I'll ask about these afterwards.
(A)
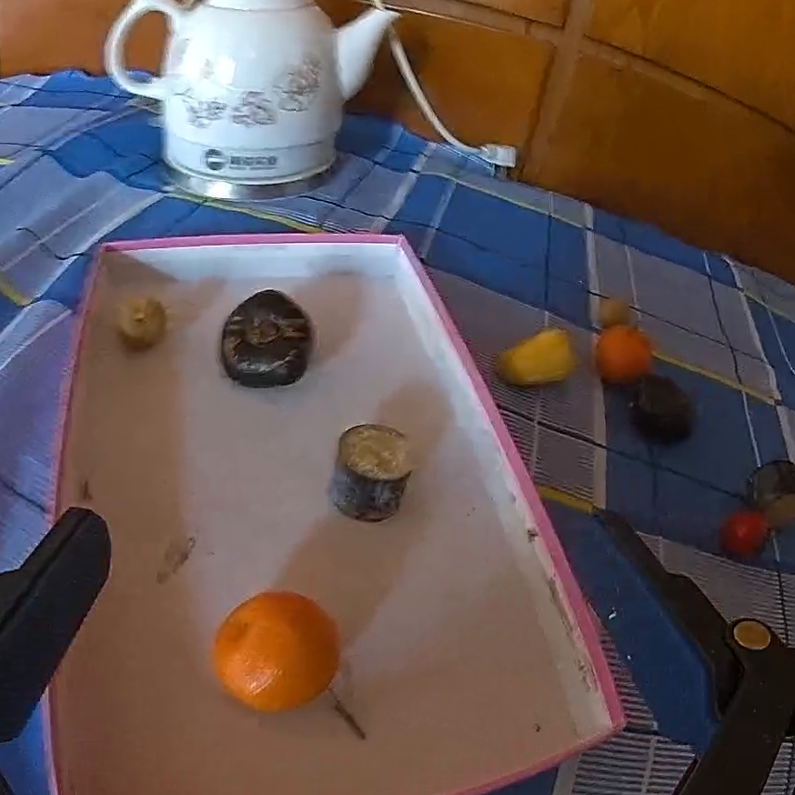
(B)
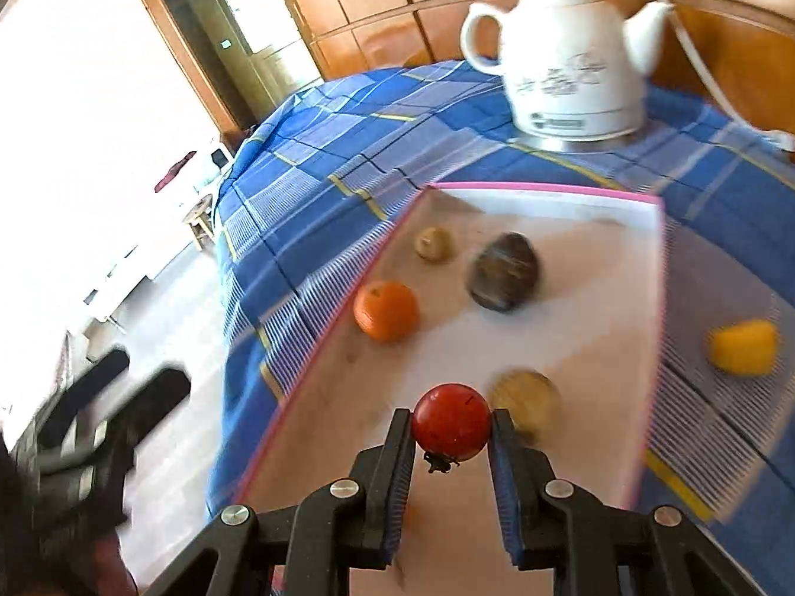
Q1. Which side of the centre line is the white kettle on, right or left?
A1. right

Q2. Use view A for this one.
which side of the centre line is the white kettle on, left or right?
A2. left

